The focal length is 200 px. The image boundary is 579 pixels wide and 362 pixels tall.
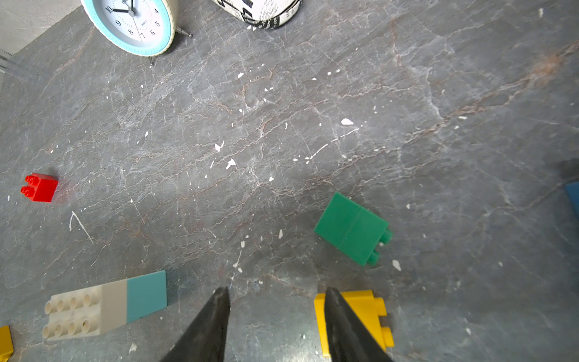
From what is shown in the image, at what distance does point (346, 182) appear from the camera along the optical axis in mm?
158

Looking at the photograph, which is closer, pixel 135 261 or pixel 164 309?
pixel 164 309

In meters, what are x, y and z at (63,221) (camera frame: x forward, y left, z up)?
(0.281, 0.298, -0.052)

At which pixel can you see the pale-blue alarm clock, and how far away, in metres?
(135, 22), 0.222 metres

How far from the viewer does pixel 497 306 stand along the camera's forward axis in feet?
0.383

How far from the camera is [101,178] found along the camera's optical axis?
0.266 meters

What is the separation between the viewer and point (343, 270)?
5.82 inches

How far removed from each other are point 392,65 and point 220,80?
0.166m

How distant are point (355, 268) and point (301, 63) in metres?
0.170

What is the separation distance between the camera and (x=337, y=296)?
0.084 metres

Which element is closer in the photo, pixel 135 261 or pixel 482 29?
pixel 482 29

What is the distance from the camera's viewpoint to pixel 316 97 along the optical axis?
7.03 inches

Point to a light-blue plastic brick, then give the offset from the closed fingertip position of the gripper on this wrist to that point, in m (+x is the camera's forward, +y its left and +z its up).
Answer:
(146, 295), offset (0.087, 0.119, -0.045)

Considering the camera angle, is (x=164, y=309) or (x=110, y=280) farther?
(x=110, y=280)

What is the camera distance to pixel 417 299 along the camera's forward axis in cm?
13.0

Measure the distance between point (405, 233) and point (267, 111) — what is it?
0.148 m

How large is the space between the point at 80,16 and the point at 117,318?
0.494m

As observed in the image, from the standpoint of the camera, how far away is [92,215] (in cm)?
26.0

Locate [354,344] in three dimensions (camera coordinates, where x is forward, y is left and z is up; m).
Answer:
(0.062, -0.023, -0.046)
